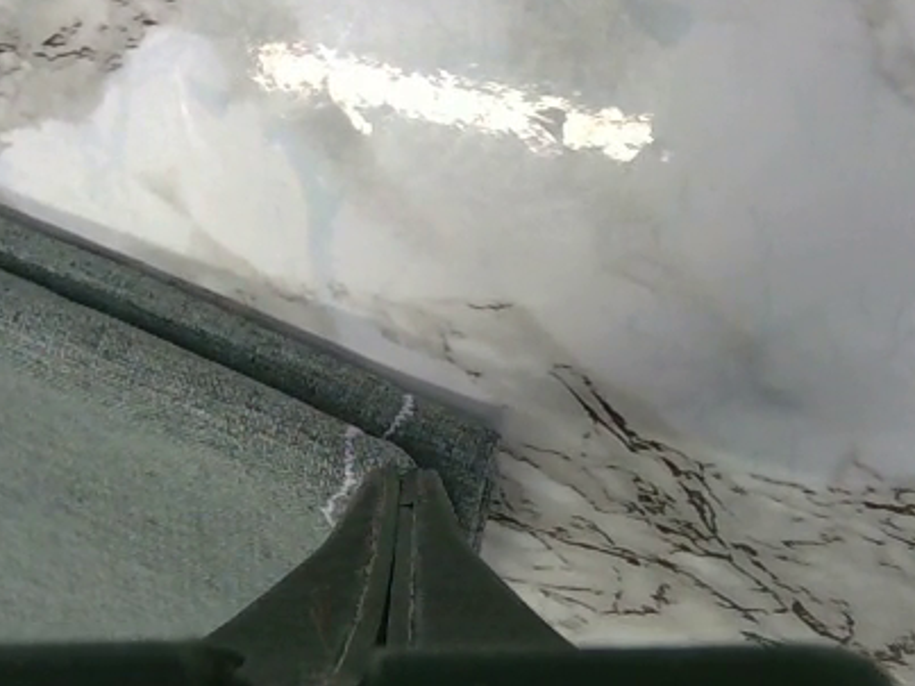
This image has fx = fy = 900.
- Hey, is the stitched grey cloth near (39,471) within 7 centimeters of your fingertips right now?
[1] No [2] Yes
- [1] No
